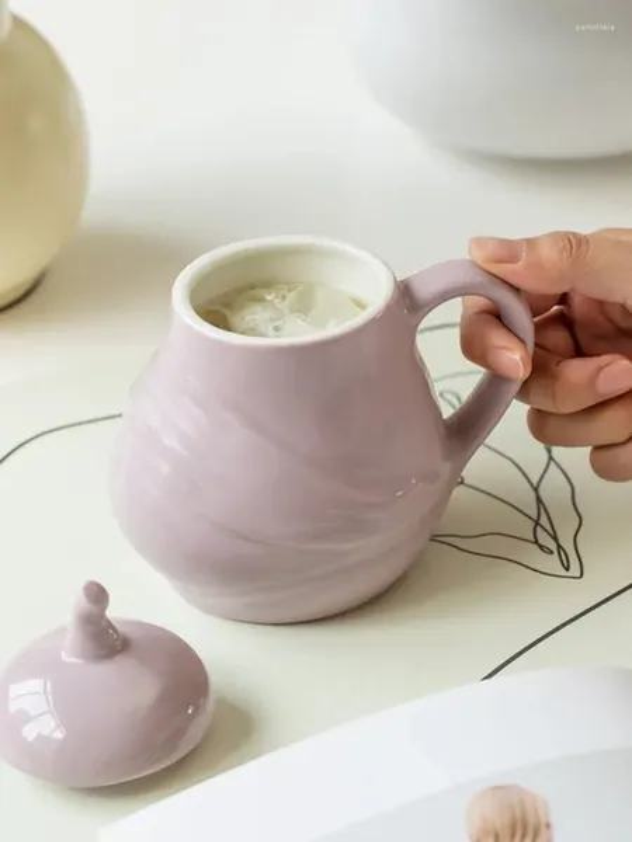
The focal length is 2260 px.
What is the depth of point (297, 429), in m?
0.64
